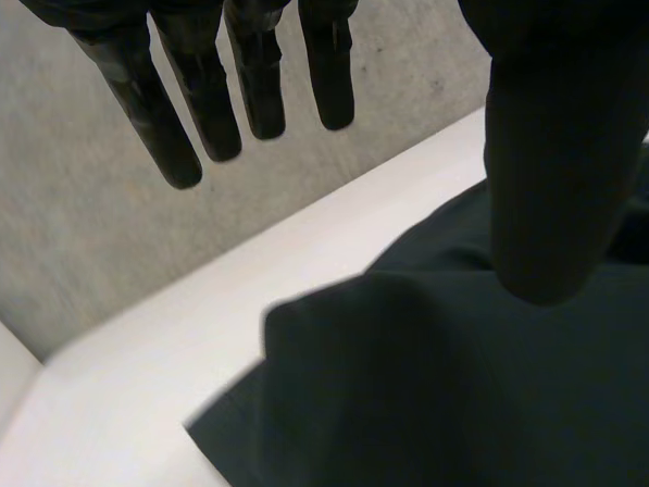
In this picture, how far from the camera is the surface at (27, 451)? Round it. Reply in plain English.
Close to 47 cm.
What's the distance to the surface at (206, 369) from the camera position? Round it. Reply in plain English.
Roughly 46 cm.
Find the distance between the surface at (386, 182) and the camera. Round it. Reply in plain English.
That's 67 cm.
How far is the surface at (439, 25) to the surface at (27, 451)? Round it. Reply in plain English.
Approximately 82 cm.
